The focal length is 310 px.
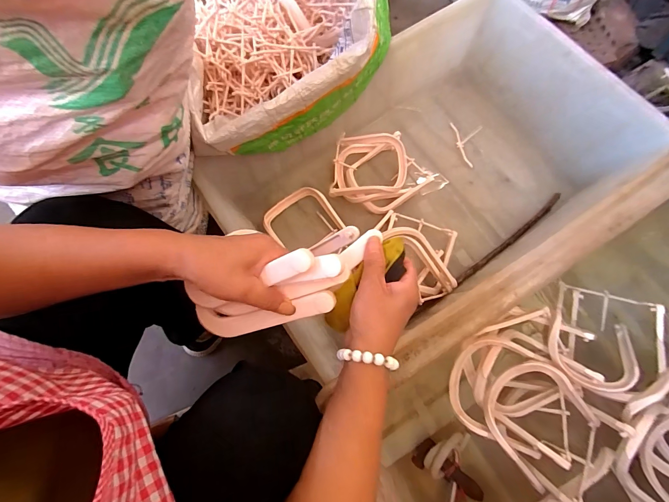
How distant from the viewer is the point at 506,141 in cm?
87.4

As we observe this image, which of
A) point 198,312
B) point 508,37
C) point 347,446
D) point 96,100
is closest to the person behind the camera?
point 96,100

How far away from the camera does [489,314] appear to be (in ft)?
1.68

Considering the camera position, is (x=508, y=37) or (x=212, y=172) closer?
(x=212, y=172)

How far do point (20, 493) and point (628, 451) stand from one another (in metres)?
0.80

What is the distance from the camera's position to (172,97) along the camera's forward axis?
0.974ft

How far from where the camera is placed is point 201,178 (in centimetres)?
64.3

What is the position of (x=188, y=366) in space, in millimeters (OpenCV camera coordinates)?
(-349, 278, 755)

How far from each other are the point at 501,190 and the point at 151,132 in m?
0.83

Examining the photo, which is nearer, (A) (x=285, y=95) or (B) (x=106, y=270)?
(B) (x=106, y=270)

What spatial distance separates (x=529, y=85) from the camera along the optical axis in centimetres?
83.2

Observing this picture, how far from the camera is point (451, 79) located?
0.96 metres

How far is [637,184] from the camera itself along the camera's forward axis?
583 millimetres

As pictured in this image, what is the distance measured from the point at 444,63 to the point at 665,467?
1002 millimetres

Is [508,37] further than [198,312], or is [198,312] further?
[508,37]

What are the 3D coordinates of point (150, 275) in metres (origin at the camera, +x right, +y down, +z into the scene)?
(-0.176, 0.024, 0.300)

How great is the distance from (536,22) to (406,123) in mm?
360

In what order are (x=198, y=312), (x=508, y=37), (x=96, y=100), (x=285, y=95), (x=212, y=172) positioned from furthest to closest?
(x=508, y=37), (x=212, y=172), (x=285, y=95), (x=198, y=312), (x=96, y=100)

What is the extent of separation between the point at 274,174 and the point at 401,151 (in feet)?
1.12

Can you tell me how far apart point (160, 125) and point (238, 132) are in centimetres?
24.6

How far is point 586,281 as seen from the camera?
0.73m

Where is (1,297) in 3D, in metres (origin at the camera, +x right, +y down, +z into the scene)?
(-0.295, 0.041, 0.278)

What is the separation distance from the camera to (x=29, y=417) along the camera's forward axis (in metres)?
0.19
